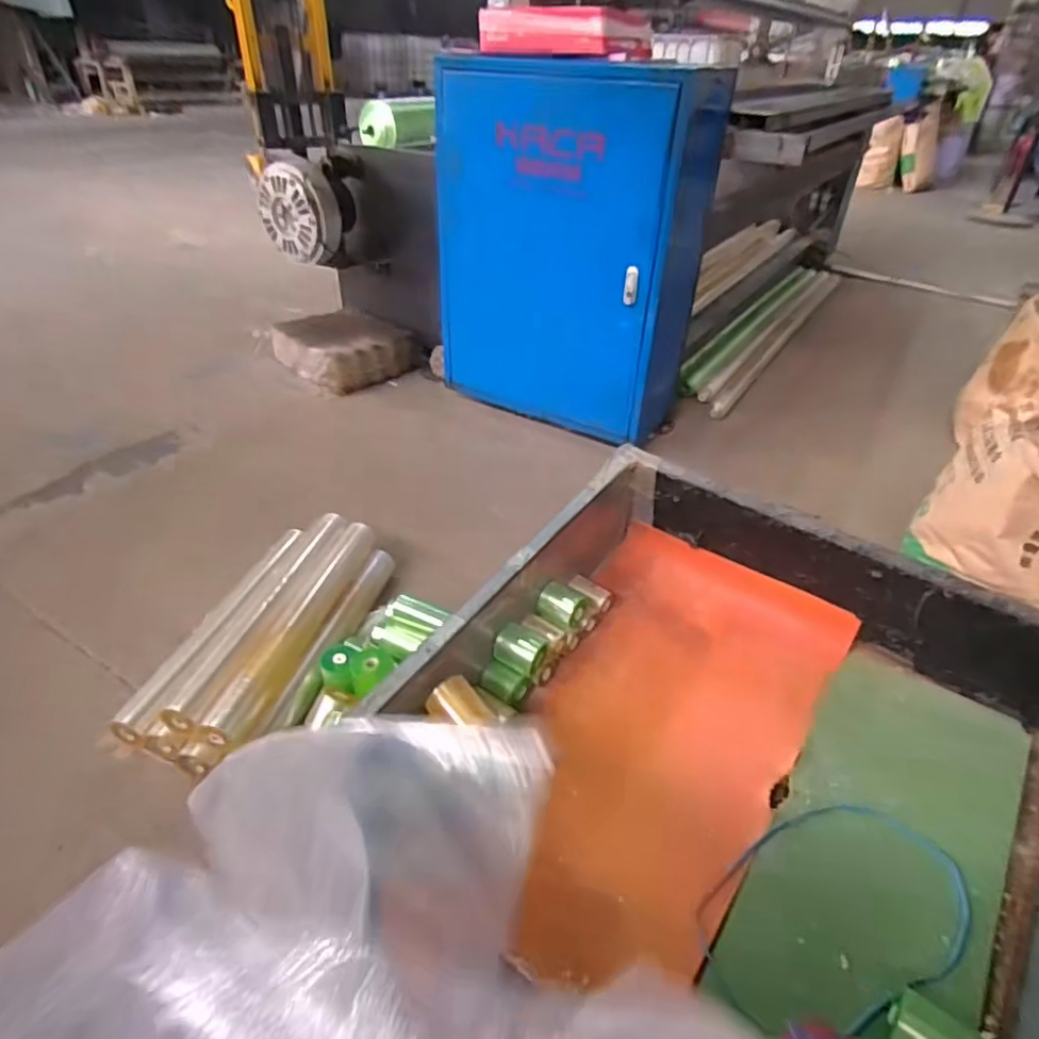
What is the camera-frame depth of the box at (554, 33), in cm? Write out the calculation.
Edges: (478, 28), (651, 34)
Actual span parallel to the image plane ≈ 39.7 cm
Span in pixels = √((651 - 478)² + (34 - 28)²) = 173 px
Focal length ≈ 640 px
Distance = focal length · actual span / span in pixels = 640 · 39.7 / 173 = 146.9 cm
